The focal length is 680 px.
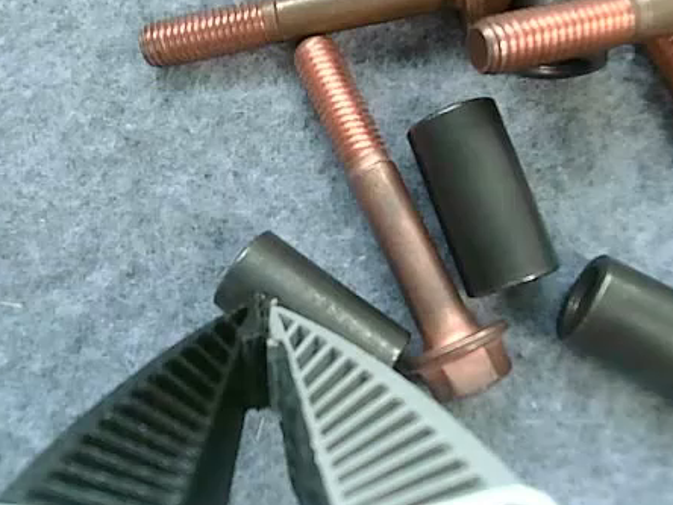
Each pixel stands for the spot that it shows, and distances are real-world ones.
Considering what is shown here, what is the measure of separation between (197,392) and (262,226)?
4.7cm

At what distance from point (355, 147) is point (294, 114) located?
1.8 cm

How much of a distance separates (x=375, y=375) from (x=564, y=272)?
5.2 cm

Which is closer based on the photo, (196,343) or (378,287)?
(196,343)

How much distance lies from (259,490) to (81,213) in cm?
6.8

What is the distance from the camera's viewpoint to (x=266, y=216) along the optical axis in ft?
0.462

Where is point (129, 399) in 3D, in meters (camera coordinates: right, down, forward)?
(-0.030, 0.021, 0.098)

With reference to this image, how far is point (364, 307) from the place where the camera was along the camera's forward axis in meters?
0.128

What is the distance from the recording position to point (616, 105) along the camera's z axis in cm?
13.7

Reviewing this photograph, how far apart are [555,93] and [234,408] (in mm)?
88

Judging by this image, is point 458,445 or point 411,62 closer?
point 458,445

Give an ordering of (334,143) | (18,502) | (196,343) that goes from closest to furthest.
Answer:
(18,502), (196,343), (334,143)

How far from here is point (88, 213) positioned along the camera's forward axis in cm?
14.4

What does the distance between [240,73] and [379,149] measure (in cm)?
3.5

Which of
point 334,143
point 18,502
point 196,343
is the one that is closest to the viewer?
point 18,502

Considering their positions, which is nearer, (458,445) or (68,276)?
(458,445)

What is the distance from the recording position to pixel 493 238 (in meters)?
0.123

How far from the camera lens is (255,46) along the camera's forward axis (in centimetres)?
13.8

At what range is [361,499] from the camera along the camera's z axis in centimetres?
8.1

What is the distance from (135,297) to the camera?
0.142 m

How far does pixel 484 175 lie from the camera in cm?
12.4

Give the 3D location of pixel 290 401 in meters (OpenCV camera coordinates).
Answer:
(-0.007, 0.022, 0.103)

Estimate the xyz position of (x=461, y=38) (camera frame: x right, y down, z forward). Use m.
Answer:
(0.026, -0.044, 0.140)
